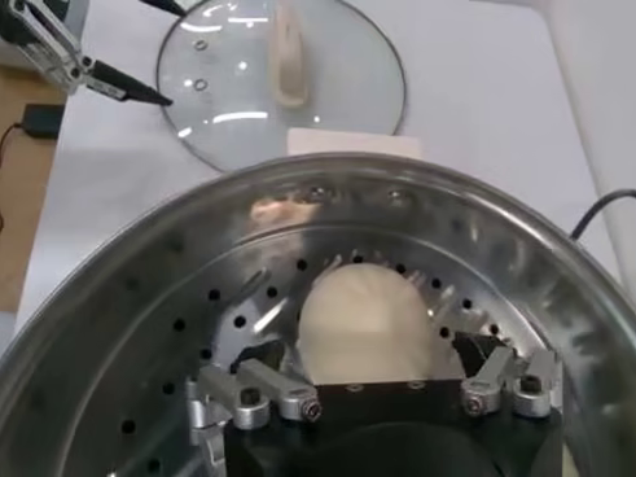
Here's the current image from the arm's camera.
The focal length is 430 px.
the depth at the spot at pixel 87,179? Round it.
44 centimeters.

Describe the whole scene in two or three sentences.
A gripper with dark fingers is positioned over a shiny steamer basket with a pale, round bun-like item inside. Behind it, a clear lid rests on a white surface, with another robot gripper near its left edge. A dark cable is visible at the right.

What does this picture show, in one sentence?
It shows a robot gripper over a pale, rounded food item in a steamer, with a see-through lid and a second gripper behind.

Please report the distance between the lens and the spot at pixel 263,110. Round it.
47 centimeters.

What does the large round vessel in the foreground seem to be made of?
It seems to be made of shiny metal, such as stainless steel.

